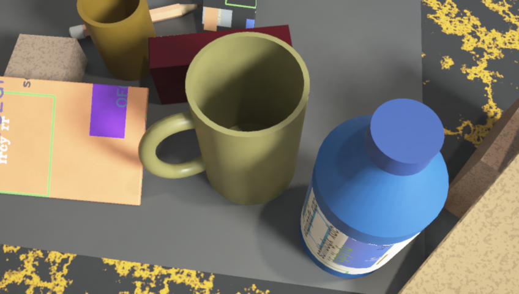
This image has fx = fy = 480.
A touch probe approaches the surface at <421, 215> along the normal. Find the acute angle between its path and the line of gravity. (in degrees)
56 degrees
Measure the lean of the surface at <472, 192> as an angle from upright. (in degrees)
0 degrees
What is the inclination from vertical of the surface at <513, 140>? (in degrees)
90 degrees
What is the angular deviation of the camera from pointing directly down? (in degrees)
26 degrees
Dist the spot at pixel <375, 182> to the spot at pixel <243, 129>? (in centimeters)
16.3 centimeters
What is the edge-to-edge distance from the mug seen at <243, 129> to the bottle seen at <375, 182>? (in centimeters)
1.8 centimeters
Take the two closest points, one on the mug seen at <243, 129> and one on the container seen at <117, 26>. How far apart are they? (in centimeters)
7.7 centimeters
